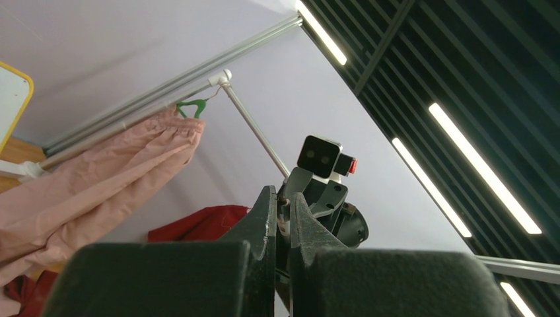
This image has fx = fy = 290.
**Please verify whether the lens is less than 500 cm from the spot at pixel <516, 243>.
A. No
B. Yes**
B. Yes

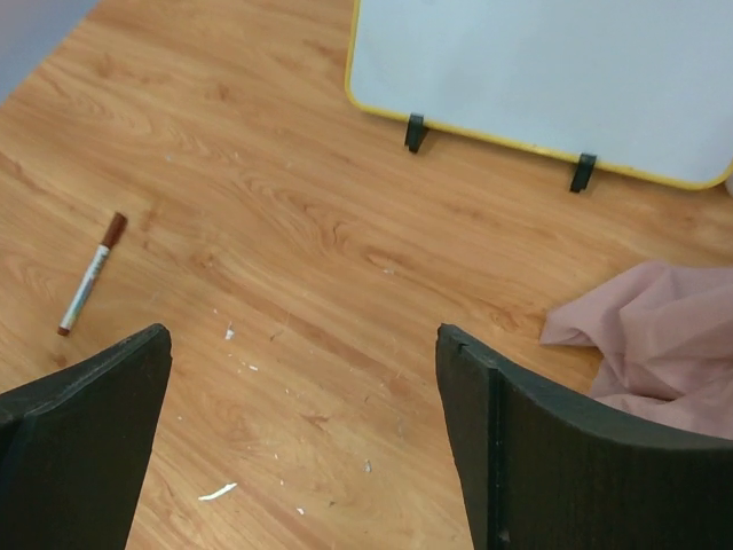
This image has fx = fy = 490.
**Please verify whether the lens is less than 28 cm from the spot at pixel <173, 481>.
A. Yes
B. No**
B. No

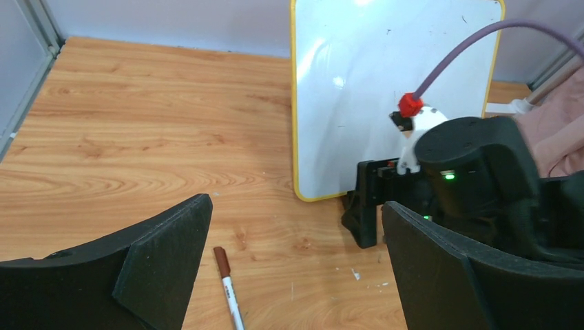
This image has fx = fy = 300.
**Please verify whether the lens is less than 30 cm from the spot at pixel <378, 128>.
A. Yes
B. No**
B. No

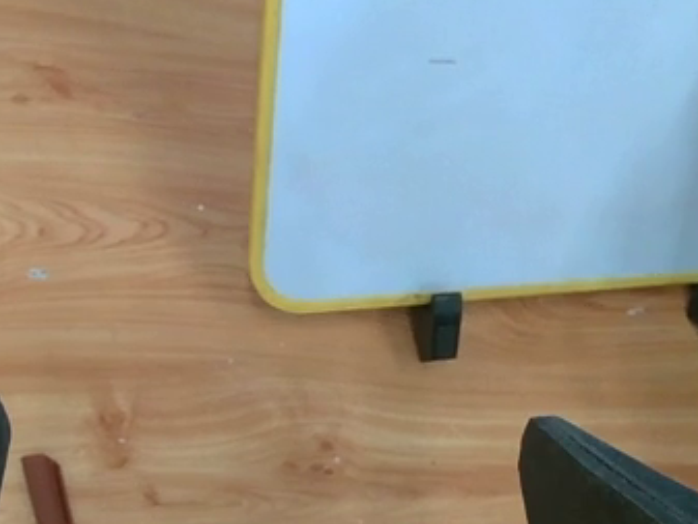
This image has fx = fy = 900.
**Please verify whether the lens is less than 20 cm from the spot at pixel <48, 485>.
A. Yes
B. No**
B. No

